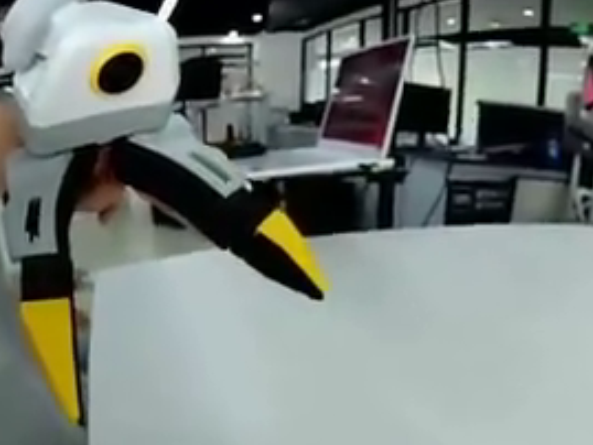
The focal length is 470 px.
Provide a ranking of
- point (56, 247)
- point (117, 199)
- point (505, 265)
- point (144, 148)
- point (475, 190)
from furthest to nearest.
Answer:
point (475, 190), point (505, 265), point (117, 199), point (144, 148), point (56, 247)

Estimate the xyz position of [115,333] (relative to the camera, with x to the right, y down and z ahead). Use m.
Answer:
(-0.178, 0.099, 0.422)

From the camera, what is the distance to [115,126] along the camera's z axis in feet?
0.677

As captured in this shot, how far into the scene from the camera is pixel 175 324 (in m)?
0.435

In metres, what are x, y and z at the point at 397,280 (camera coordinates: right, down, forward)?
(0.119, 0.067, 0.536)

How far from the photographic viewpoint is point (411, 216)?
6.460 ft

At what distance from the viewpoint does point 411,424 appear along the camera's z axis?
28.4 cm

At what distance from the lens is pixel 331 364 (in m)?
0.359

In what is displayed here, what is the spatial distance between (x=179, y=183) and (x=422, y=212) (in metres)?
1.804

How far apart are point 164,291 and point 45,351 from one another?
349mm

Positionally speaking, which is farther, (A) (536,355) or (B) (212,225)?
(A) (536,355)

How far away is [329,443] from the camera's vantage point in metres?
0.268

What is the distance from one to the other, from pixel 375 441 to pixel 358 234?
0.472 meters

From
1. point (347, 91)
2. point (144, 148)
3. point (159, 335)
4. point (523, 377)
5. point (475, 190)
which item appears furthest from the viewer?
point (475, 190)

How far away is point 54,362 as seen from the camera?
0.172 m

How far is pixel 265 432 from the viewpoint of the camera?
11.00 inches

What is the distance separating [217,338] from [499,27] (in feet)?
11.136

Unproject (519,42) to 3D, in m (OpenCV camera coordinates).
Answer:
(1.481, -1.371, 2.876)

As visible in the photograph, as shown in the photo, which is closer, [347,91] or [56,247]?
[56,247]

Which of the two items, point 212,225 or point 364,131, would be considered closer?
point 212,225

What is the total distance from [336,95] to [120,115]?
80.9 centimetres

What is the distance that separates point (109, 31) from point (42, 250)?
0.320 feet

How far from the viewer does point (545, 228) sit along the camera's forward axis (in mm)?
832
